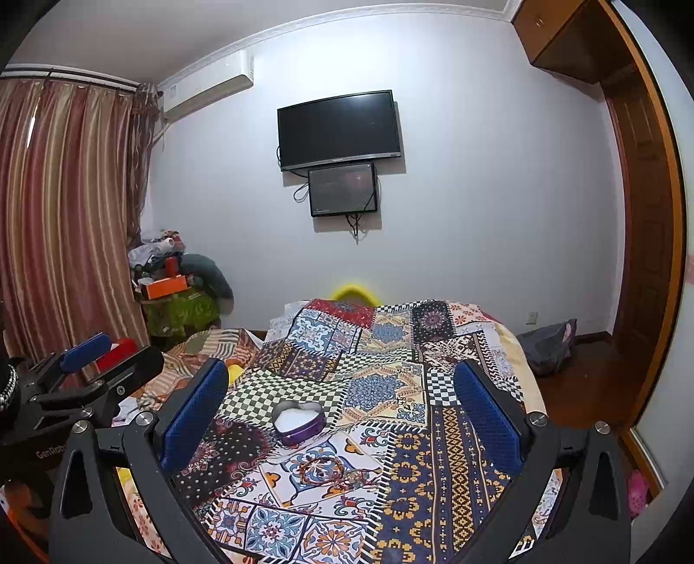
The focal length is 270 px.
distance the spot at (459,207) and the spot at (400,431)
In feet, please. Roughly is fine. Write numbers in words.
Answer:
five feet
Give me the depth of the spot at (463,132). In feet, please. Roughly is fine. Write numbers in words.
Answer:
four feet
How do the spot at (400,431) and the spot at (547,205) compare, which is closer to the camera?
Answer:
the spot at (400,431)
